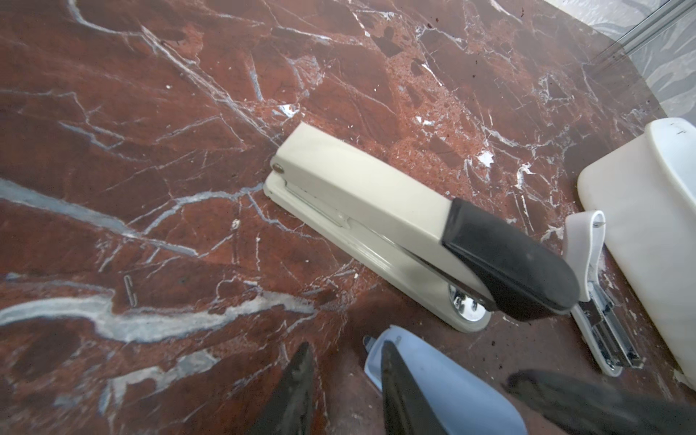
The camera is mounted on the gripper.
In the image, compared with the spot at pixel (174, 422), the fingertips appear higher.
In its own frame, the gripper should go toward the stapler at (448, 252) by 44 mm right and 29 mm up.
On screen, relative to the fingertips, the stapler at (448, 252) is higher.
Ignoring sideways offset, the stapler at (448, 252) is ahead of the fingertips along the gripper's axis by 24 mm.
